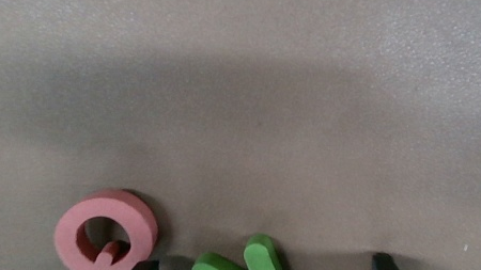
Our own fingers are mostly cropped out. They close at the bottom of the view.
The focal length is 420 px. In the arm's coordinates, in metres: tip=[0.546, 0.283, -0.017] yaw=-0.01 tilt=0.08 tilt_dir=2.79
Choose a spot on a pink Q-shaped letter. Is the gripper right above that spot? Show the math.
Pink Q-shaped letter: at (96, 266)
Spot straight below the gripper: (265, 268)
Offset right in the picture ≈ -0.058 m
Offset up in the picture ≈ 0.008 m
Picture right, in the arm's axes = (cos(yaw), sin(yaw)) = (cos(-0.01), sin(-0.01)) = (1.000, -0.010)
Picture up, in the arm's axes = (-sin(yaw), cos(yaw)) = (0.010, 1.000)
Move = offset right × picture right + offset up × picture up = -0.058 × (1.000, -0.010) + 0.008 × (0.010, 1.000) = (-0.058, 0.009) m
Target = tip + move = (0.546, 0.283) + (-0.058, 0.009) = (0.488, 0.292) m
Length of the move = √((-0.058)² + 0.009²) = 0.059 m
Lined up (within 0.02 m)? 0.059 ≥ 0.02, so no
